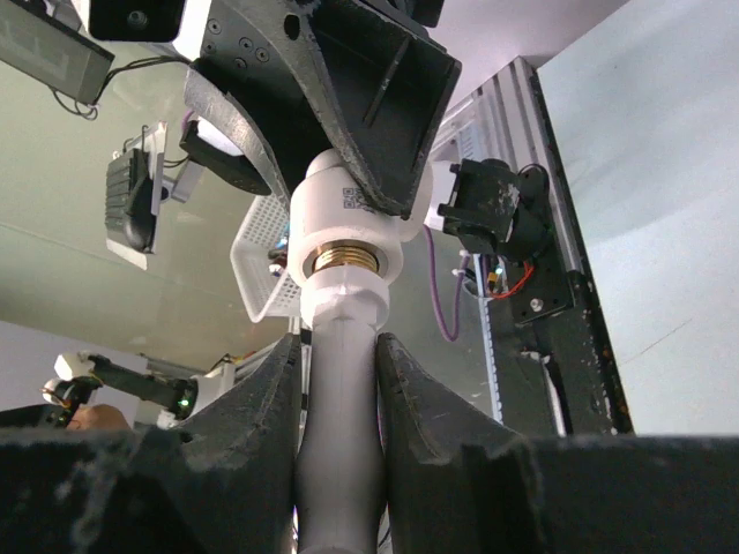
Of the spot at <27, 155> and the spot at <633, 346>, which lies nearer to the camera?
the spot at <633, 346>
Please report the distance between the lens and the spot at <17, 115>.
106.7cm
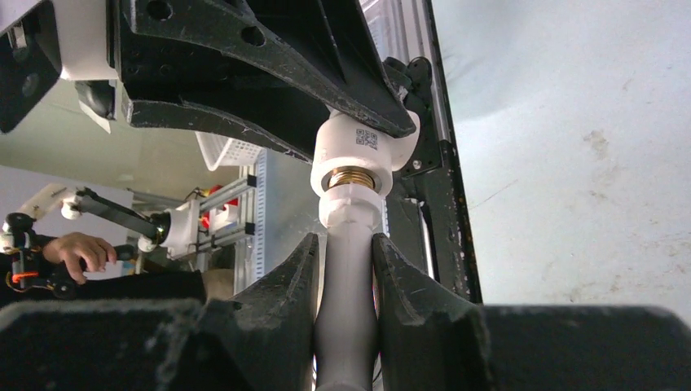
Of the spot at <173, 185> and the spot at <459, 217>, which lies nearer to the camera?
the spot at <459, 217>
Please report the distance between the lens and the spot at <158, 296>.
94.6cm
